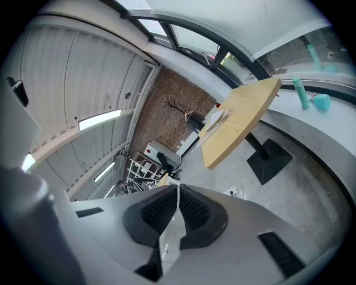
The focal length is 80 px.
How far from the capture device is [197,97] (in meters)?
2.78

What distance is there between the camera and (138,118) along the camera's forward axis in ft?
11.70

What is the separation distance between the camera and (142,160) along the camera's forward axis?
4.63 metres

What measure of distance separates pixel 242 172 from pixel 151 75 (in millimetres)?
3454

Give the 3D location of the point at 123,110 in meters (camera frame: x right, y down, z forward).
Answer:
(-2.140, -1.271, 2.758)

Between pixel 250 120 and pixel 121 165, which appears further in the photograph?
pixel 121 165

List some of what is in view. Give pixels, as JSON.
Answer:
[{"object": "teal bottle", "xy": [301, 92]}]

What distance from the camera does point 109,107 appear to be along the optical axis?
2.06 m

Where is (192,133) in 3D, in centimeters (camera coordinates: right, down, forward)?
(55.7, -42.9, 347.6)

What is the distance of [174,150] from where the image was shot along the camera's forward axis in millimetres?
4057

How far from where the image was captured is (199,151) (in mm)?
2792

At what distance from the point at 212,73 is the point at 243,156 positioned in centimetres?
173.5

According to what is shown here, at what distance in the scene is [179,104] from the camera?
9.894ft

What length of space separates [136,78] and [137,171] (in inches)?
174.62

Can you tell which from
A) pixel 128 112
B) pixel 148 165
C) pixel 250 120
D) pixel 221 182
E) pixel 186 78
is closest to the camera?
pixel 250 120

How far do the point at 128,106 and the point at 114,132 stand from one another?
47.59 inches

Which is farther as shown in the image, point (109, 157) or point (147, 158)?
point (147, 158)

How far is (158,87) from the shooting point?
280.2 centimetres
